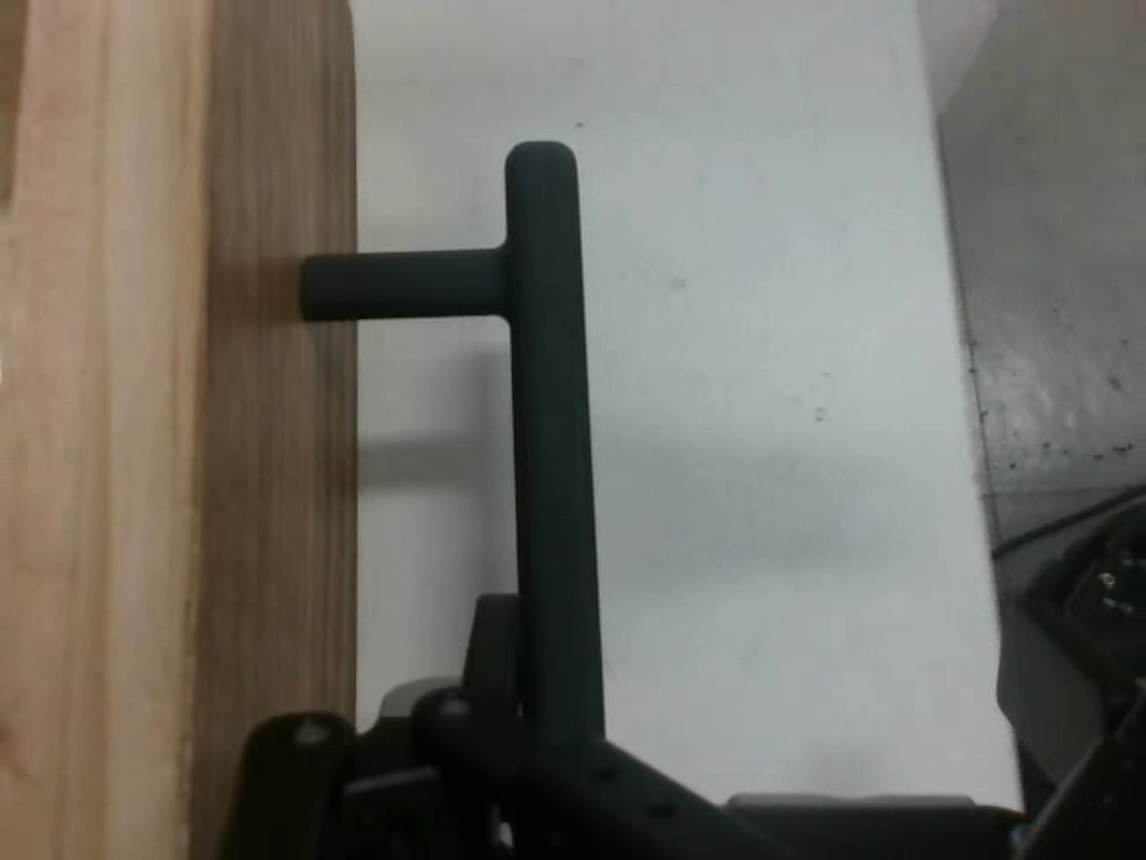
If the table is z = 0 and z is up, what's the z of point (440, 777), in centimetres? Point (440, 777) is 14.8 cm above the table.
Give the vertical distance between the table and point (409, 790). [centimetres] Relative to the table, the height of point (409, 790) is 15.0 cm.
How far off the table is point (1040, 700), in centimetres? Measured up from the table, point (1040, 700) is at 10.8 cm.
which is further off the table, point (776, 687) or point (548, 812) The one that's higher is point (548, 812).
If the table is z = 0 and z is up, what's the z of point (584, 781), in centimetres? Measured up from the table, point (584, 781) is at 16.2 cm.
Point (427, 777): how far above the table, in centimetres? Point (427, 777) is 14.9 cm above the table.
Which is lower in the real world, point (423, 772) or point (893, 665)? Of point (423, 772) and point (893, 665), point (893, 665) is lower.
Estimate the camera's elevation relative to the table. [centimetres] The camera is 27.5 cm above the table.
